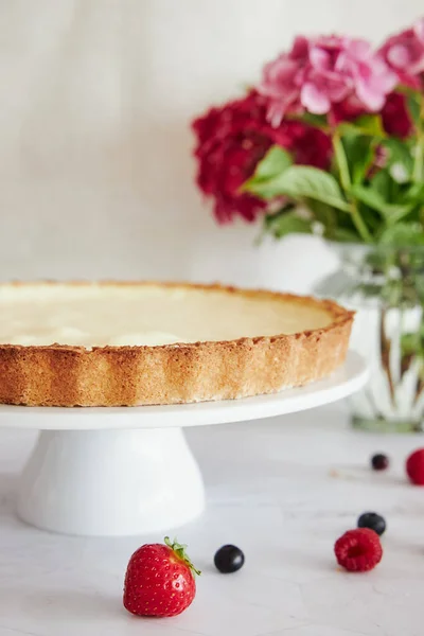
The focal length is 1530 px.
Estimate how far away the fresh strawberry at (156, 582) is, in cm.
66.6
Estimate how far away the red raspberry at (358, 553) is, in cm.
73.1
